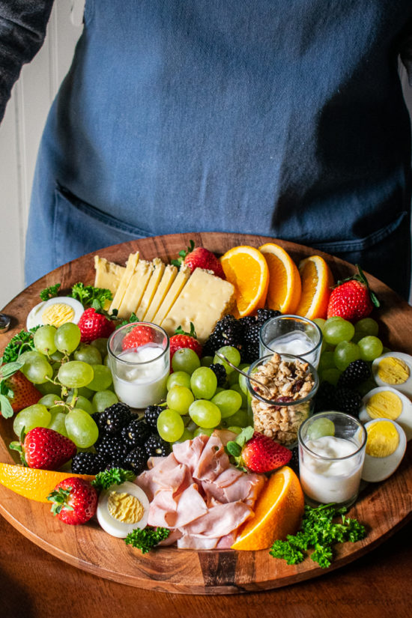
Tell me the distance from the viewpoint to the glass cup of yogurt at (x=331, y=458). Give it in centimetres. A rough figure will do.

74 centimetres

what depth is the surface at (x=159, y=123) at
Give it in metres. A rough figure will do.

0.94 metres

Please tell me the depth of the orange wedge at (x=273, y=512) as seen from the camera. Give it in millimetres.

735 millimetres

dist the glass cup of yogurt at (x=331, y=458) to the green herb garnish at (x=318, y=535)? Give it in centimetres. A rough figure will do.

6 centimetres

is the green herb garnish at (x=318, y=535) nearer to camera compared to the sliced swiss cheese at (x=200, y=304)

Yes

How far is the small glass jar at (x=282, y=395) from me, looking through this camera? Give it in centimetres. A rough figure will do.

80 centimetres

